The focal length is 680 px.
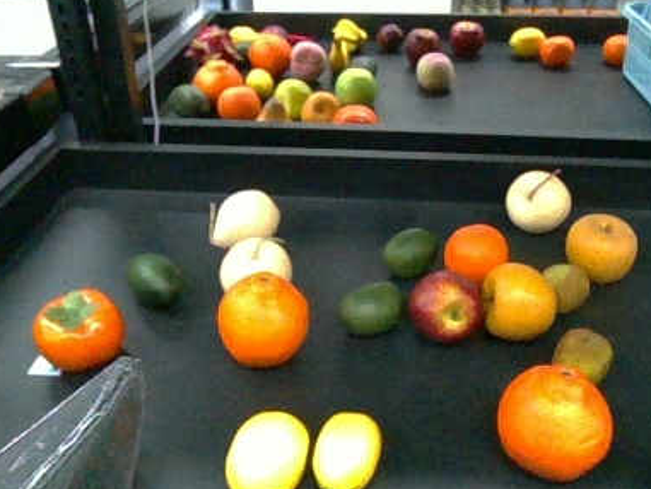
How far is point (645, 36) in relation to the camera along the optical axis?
1.449 m

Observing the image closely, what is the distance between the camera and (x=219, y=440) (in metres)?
0.668

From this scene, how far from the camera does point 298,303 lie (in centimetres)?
73.6

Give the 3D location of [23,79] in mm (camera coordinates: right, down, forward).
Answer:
(-512, -280, 1170)

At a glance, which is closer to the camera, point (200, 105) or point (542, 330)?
point (542, 330)

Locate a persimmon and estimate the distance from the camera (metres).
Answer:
(77,330), 0.716 metres

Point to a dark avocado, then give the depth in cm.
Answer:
(154, 277), 82.1 cm

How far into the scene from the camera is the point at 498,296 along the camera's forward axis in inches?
29.32

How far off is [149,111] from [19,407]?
69.2 centimetres

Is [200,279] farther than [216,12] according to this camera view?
No

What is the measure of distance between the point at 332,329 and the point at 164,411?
20.9 cm

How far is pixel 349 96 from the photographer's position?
4.619 feet

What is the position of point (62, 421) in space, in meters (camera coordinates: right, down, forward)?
(-0.033, 0.022, 0.088)

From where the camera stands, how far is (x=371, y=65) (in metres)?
1.601

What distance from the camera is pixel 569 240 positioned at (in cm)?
86.1

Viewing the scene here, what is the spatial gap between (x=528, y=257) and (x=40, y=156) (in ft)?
2.446

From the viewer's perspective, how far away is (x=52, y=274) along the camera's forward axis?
35.97 inches

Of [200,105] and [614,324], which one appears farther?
[200,105]

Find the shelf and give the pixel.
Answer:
[410, 166]

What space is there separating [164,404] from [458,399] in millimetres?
302
